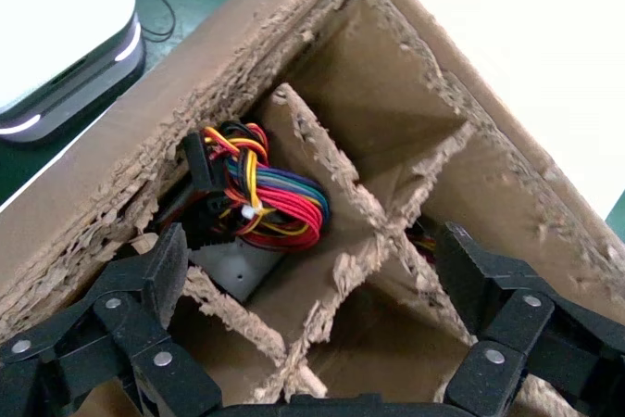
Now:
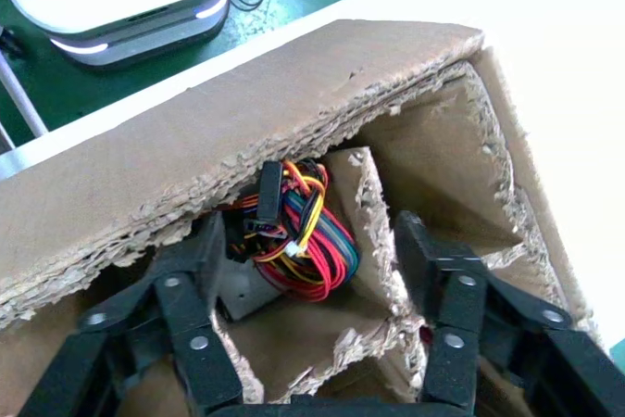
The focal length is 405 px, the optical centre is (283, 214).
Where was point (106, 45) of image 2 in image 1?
[38, 116]
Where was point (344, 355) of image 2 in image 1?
[345, 278]
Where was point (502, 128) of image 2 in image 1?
[409, 21]
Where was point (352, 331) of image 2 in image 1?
[344, 255]
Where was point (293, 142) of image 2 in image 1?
[221, 86]
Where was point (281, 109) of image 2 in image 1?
[201, 65]
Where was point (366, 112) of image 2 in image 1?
[280, 43]
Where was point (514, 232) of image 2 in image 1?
[457, 113]
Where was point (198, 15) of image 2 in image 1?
[117, 58]
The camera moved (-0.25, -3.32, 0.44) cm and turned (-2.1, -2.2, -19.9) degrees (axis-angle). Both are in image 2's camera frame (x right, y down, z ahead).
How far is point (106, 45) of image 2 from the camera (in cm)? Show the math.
In image 1: (38, 116)
Lens distortion: small
Corrected for the turn = (38, 116) rotated by (2.1, 2.2, 19.9) degrees = (105, 28)
Disparity in y = 28 − 45 = -17 px
Pixels from centre = 28 − 214 = -186 px
Depth = (focal length × move down − pixels from centre × move ahead) / disparity = (405 × (-3.32) − (-186) × 0.44) / (-17) = (-1344.6 − (-81.84)) / (-17) = -1262.76 / (-17) = 74.3 cm
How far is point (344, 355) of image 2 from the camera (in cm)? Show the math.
In image 1: (345, 278)
Lens distortion: small
Corrected for the turn = (345, 278) rotated by (2.1, 2.2, 19.9) degrees = (337, 283)
Disparity in y = 283 − 355 = -72 px
Pixels from centre = 283 − 214 = 69 px
Depth = (focal length × move down − pixels from centre × move ahead) / disparity = (405 × (-3.32) − 69 × 0.44) / (-72) = (-1344.6 − 30.36) / (-72) = -1374.96 / (-72) = 19.1 cm
